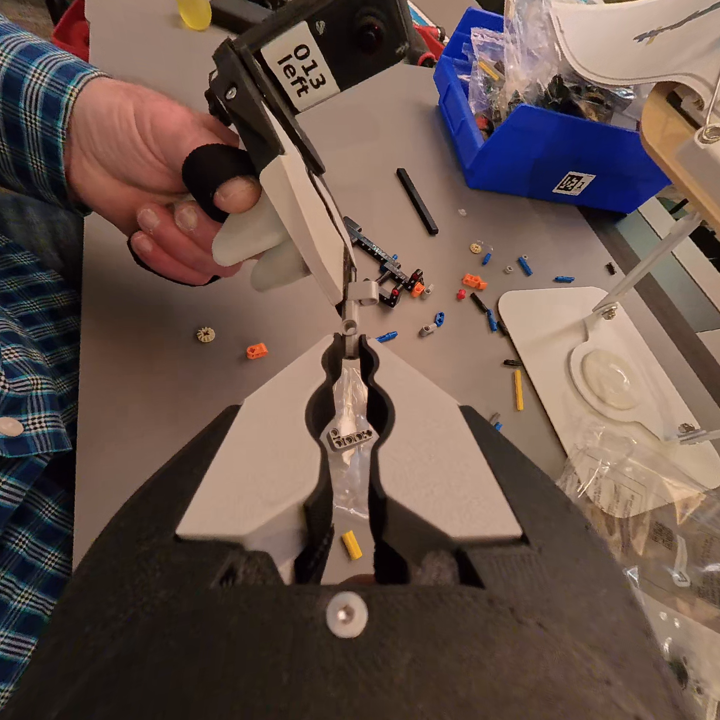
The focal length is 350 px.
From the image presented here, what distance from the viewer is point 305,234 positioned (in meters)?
0.145

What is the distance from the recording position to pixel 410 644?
0.149 feet

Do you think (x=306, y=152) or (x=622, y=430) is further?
(x=622, y=430)

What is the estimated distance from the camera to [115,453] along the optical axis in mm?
216

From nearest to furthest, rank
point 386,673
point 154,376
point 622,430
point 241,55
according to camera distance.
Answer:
point 386,673, point 241,55, point 154,376, point 622,430

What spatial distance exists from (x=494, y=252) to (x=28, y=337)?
17.05 inches

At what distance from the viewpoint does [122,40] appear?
43.5cm

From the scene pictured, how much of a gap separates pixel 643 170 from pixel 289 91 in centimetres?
45.9

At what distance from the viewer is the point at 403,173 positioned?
0.421m

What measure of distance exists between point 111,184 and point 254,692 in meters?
0.249

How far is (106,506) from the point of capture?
0.663 feet

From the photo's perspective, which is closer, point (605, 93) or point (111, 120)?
point (111, 120)

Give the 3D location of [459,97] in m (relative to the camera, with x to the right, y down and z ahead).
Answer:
(0.121, -0.321, 0.447)

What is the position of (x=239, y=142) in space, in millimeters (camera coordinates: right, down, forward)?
(-66, -118, 195)

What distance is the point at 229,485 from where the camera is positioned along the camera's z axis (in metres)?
0.071

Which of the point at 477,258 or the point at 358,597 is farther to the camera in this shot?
the point at 477,258

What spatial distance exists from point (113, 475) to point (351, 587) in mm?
222

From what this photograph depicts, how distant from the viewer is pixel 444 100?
48.1 cm

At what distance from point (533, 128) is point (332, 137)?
0.222 meters

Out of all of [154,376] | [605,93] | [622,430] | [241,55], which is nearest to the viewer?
[241,55]

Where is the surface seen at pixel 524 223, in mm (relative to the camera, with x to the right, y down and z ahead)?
(204, -169, 450)

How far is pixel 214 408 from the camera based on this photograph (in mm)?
245

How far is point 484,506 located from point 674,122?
0.323 m
